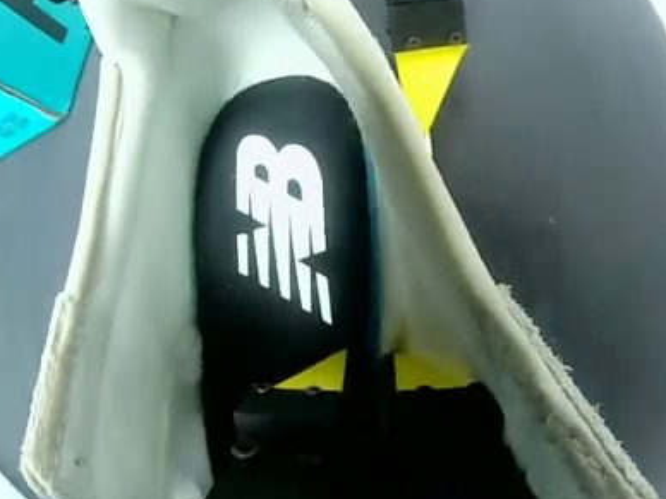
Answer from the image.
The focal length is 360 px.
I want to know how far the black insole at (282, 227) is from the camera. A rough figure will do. About 0.12m
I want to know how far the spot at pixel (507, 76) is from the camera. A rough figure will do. About 0.13m
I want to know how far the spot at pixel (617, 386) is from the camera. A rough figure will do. About 0.11m
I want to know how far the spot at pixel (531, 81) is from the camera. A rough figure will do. About 0.13m
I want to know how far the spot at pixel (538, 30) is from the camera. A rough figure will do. About 0.13m
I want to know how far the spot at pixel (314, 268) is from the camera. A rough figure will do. About 0.12m
